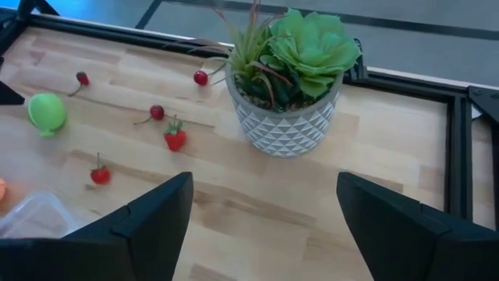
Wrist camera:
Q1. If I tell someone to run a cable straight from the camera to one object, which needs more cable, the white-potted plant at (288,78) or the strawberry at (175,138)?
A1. the strawberry

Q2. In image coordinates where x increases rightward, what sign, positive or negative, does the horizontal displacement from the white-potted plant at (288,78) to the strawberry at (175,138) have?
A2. negative

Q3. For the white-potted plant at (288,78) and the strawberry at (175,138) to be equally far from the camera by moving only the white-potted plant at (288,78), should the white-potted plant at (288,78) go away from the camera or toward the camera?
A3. away from the camera

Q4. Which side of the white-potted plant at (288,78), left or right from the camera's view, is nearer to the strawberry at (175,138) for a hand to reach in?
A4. left

